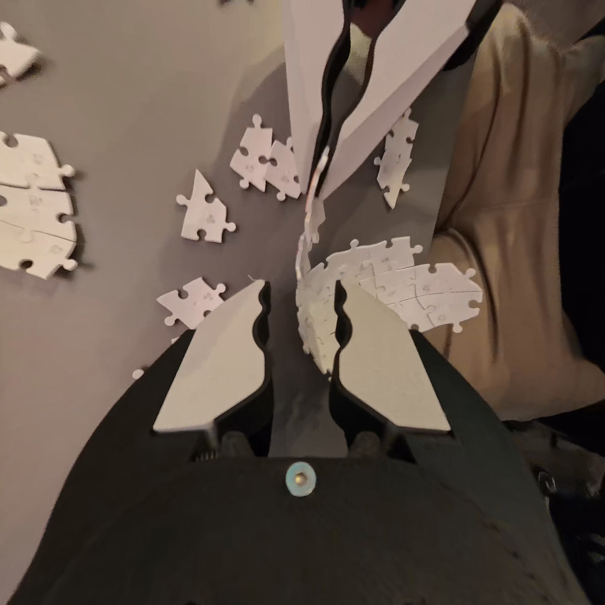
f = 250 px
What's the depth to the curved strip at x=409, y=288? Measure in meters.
0.180 meters
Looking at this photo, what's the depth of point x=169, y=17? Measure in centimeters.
14.7 centimeters
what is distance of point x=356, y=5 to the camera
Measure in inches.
4.4 inches
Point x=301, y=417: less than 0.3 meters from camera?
yes
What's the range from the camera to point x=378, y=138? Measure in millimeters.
93 millimeters
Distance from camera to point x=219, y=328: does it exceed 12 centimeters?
no
